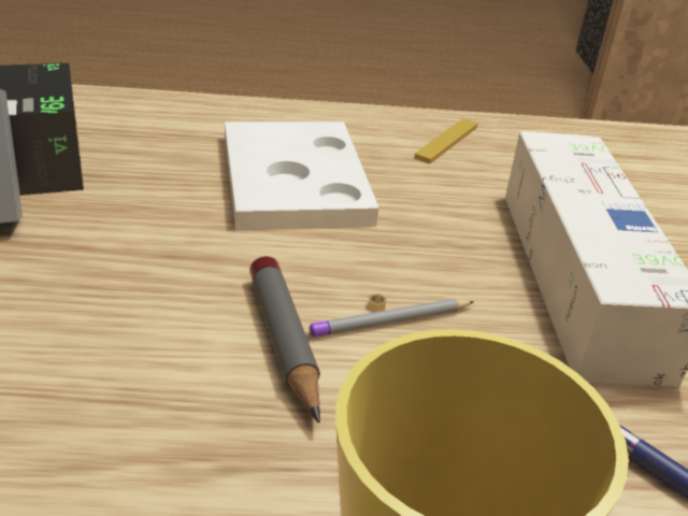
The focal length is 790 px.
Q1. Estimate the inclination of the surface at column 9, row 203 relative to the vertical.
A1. 25 deg.

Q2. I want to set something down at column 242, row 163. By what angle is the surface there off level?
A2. 0 deg.

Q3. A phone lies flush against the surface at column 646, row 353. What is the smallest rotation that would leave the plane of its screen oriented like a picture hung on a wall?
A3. 0 deg.

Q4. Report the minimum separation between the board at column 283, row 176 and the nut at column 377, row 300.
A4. 0.08m.

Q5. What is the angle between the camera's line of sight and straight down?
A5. 56 deg.

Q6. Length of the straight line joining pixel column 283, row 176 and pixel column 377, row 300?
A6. 0.14m.

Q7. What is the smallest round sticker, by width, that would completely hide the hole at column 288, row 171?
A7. 0.03m.

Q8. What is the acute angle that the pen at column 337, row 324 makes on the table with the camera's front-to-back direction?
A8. 66 deg.

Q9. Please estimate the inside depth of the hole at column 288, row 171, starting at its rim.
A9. 0.01m.

